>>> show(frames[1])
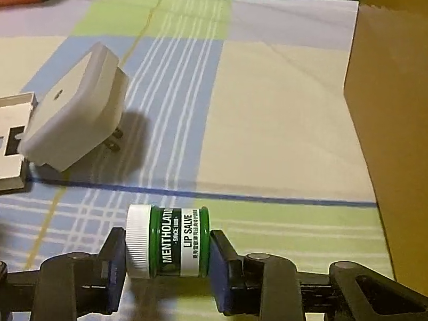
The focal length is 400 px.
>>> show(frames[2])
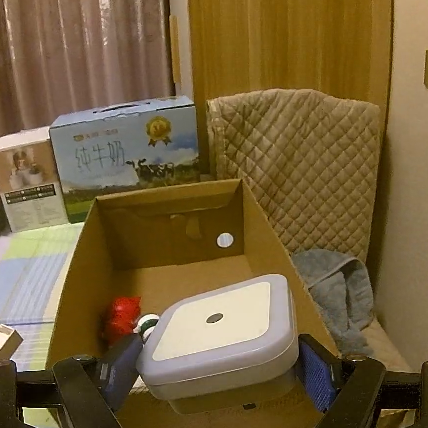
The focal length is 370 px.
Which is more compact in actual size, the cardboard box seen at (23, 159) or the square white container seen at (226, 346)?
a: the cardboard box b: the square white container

b: the square white container

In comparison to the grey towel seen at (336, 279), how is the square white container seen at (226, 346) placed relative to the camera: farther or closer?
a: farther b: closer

b: closer

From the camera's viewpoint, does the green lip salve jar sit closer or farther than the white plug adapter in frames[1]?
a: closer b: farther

a: closer

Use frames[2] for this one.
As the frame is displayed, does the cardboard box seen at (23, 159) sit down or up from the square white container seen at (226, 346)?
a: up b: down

a: up

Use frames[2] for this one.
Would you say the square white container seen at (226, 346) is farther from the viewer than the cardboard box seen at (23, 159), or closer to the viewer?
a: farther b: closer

b: closer

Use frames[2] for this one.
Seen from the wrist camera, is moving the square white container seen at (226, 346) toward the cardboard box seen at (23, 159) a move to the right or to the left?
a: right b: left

b: left

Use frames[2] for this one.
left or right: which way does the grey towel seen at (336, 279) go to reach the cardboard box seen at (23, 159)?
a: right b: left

b: left

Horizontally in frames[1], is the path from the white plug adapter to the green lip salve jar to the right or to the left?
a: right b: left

a: right

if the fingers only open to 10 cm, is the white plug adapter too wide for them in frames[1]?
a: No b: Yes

a: No

